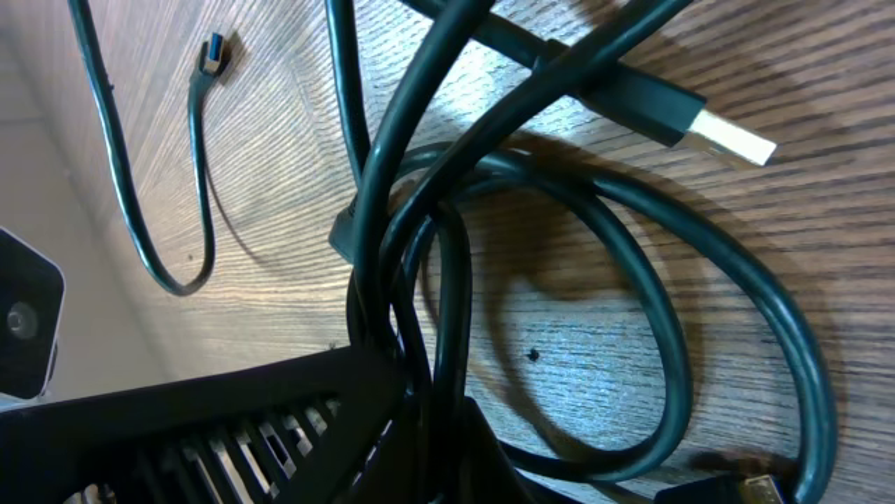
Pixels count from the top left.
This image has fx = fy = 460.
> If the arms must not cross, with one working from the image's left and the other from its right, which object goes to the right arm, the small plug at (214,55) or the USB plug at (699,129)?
the USB plug
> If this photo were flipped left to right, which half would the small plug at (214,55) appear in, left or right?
right
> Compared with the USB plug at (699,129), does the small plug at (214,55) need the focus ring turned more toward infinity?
yes
